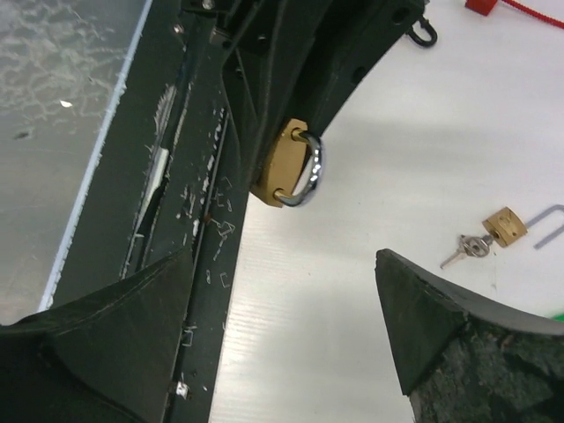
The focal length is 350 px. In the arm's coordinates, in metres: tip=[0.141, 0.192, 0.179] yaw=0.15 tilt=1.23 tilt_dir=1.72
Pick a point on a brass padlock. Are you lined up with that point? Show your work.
Brass padlock: pixel (504, 225)
Going straight down, the gripper lands at: (290, 302)
Error right in the picture ≈ 0.200 m
Error up in the picture ≈ 0.067 m
Picture right, in the arm's axes = (cos(yaw), sin(yaw)) = (cos(0.15), sin(0.15)) = (0.989, 0.149)
Picture up, in the arm's axes = (-sin(yaw), cos(yaw)) = (-0.149, 0.989)
Move = error right * picture right + error up * picture up = 0.200 * (0.989, 0.149) + 0.067 * (-0.149, 0.989) = (0.188, 0.096) m
Target = tip + move = (0.141, 0.192) + (0.188, 0.096) = (0.329, 0.288) m
Length of the move = sqrt(0.188^2 + 0.096^2) = 0.211 m
Lined up (within 0.02 m)? 0.211 >= 0.02, so no
